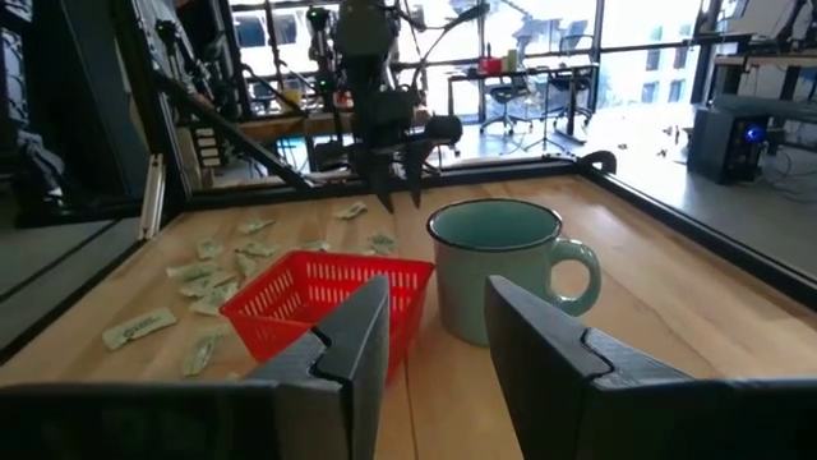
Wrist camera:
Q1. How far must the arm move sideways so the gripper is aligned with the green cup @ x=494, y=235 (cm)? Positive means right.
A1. 7.3

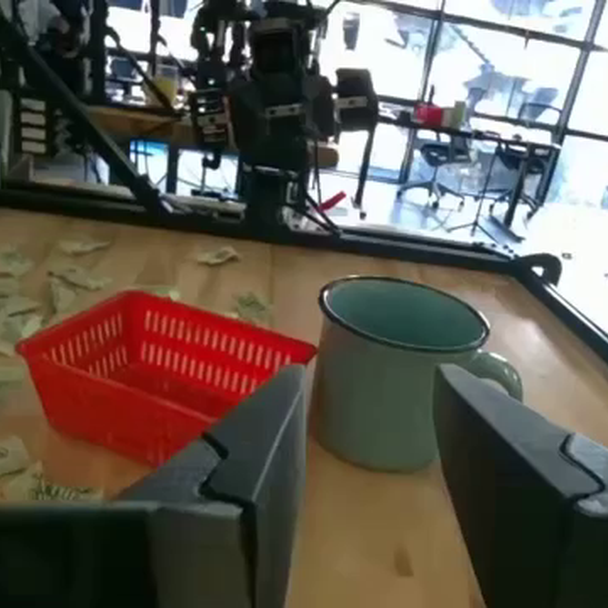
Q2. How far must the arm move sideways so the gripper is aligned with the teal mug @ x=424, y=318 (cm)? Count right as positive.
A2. 5.7

